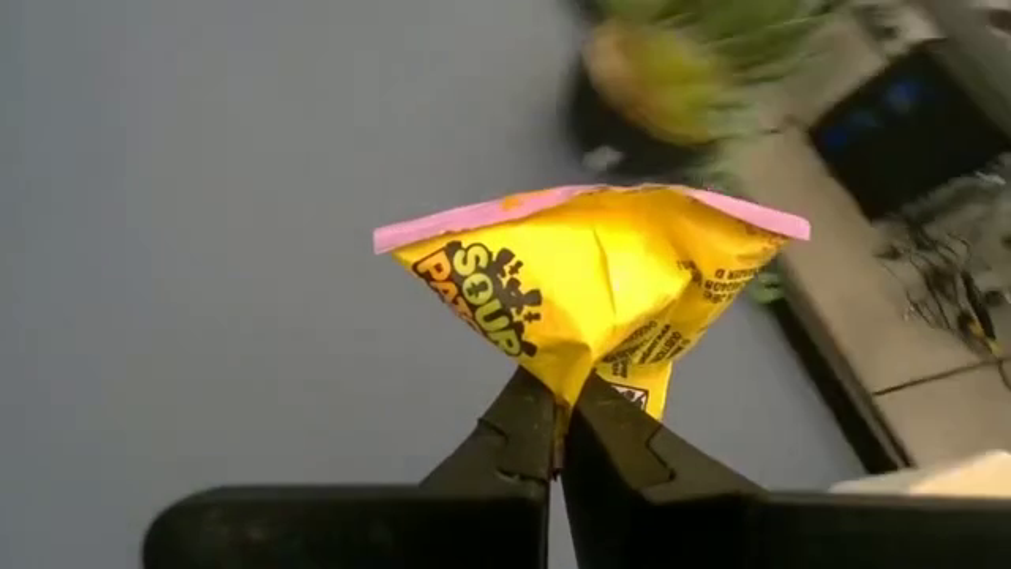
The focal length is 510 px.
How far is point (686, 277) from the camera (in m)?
0.095
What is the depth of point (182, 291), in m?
0.198
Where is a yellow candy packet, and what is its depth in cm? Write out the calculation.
Location: (591, 274)
Edges: (570, 405), (597, 187)
Size in pixels = √((597 − 570)² + (405 − 187)²) = 220 px
Actual size ≈ 4.1 cm
Distance = focal length × actual size / size in pixels = 510 × 4.1 / 220 = 9.5 cm
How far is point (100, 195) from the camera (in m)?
0.199
